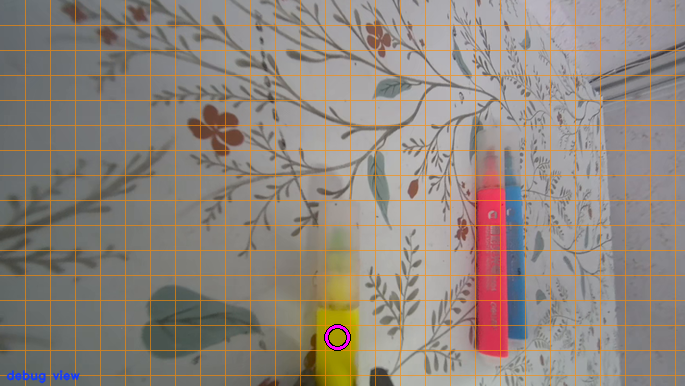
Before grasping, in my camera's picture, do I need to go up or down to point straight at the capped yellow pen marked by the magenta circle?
Up
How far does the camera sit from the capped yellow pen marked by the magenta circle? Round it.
9 cm
